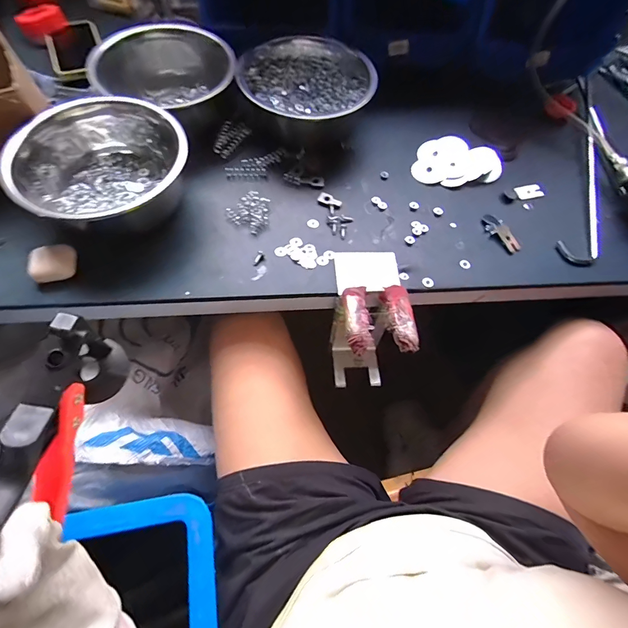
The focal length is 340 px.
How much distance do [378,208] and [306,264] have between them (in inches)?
5.26

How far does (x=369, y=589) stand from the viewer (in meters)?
0.308

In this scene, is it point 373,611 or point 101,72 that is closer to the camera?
point 373,611

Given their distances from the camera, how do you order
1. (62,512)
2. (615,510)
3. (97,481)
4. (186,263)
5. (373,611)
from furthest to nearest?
(97,481) > (186,263) > (373,611) > (615,510) > (62,512)

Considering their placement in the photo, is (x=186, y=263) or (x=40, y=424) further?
(x=186, y=263)

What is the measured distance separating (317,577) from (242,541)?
0.293ft

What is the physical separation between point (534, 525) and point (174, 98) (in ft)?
2.454

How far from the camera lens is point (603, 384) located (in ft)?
1.497

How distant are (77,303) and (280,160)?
31.3 centimetres

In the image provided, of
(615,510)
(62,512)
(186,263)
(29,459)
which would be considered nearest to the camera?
(29,459)

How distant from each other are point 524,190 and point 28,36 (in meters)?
0.834

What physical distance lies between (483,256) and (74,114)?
49.6cm

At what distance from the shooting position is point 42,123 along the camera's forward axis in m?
0.358

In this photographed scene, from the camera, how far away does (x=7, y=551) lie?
145 mm

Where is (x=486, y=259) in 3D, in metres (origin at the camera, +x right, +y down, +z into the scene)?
(0.219, -0.070, 0.437)

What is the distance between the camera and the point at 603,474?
265 millimetres

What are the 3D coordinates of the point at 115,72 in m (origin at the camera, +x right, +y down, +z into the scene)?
(-0.270, -0.329, 0.467)

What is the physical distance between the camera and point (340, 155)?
49.9cm

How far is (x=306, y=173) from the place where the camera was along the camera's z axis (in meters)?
0.479

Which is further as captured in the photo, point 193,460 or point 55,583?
point 193,460

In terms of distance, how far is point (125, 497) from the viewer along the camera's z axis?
1.650 ft

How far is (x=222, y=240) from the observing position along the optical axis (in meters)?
0.433

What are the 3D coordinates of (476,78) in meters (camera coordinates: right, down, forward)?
(0.236, -0.342, 0.498)
